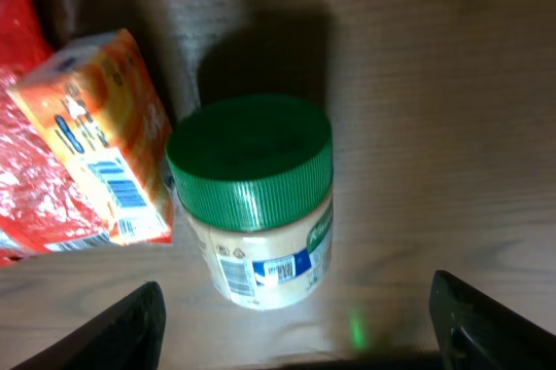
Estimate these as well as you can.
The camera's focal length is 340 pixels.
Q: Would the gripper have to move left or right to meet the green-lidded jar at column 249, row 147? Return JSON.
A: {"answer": "left"}
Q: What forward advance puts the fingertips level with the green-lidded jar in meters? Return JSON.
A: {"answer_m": 0.046}
